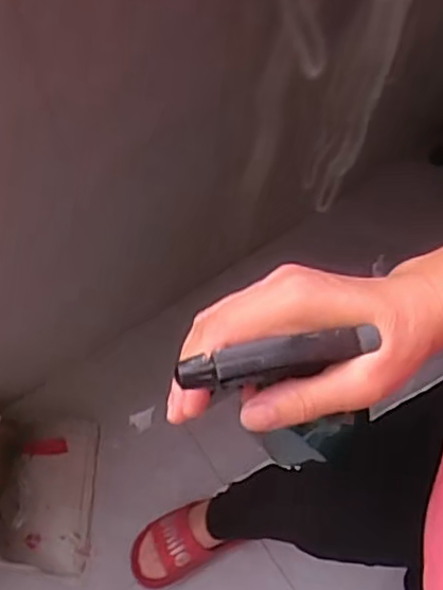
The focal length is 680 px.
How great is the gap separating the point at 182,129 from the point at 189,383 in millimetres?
598

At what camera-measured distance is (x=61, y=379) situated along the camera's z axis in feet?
4.07

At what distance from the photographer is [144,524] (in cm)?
123.9

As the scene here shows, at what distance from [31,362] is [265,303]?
0.95m

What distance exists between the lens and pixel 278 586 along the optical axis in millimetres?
1204

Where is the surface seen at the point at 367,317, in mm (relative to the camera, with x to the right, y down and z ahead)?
(66, 11, 318)

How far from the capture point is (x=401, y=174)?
1.45 metres

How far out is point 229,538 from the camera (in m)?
1.13

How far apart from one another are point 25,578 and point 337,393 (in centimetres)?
103.9

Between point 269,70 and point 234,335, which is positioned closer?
point 234,335

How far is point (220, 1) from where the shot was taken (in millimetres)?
594

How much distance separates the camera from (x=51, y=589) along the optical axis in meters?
1.16

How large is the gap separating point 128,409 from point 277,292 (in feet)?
3.40

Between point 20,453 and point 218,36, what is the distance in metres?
0.85

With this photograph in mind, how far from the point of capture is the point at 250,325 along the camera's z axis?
1.022ft

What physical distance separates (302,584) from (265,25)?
0.95m

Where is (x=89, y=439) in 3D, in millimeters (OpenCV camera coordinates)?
(-251, 275, 1265)

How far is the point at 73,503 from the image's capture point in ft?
4.00

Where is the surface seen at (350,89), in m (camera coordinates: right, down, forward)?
(0.137, -0.218, 0.776)
